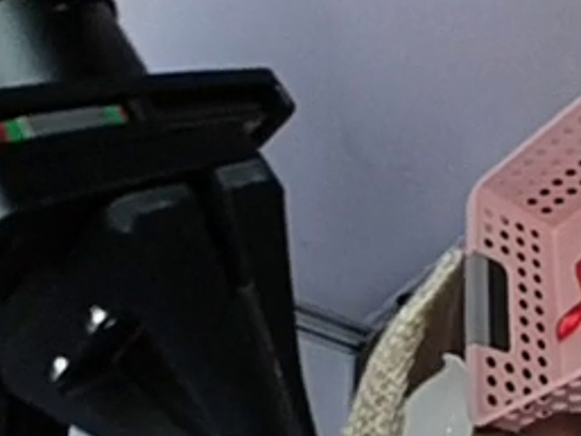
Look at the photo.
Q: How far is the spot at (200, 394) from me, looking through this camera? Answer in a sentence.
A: Along the camera's viewing axis, the spot at (200, 394) is 14.5 centimetres out.
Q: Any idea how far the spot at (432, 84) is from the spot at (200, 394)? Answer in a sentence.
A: The actual distance between the spot at (432, 84) and the spot at (200, 394) is close to 55.7 centimetres.
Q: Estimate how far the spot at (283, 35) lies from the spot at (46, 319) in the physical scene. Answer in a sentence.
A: The actual distance between the spot at (46, 319) and the spot at (283, 35) is close to 52.0 centimetres.
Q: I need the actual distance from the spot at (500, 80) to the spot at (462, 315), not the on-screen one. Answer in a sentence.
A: The distance of the spot at (500, 80) from the spot at (462, 315) is about 21.4 centimetres.
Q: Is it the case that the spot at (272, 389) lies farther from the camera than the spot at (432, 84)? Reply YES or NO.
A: NO.
